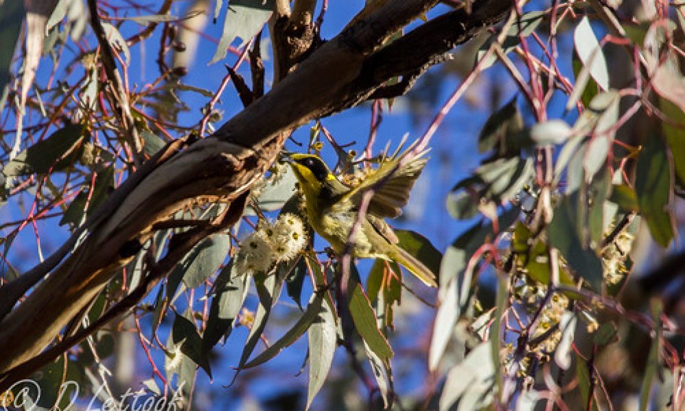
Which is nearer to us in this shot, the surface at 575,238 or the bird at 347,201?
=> The surface at 575,238
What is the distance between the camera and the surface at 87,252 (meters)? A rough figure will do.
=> 0.74 m
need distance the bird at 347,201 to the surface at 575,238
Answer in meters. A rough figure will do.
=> 0.32 m
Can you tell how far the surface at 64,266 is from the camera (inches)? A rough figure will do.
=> 30 in
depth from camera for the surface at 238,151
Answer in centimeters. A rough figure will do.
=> 73 cm
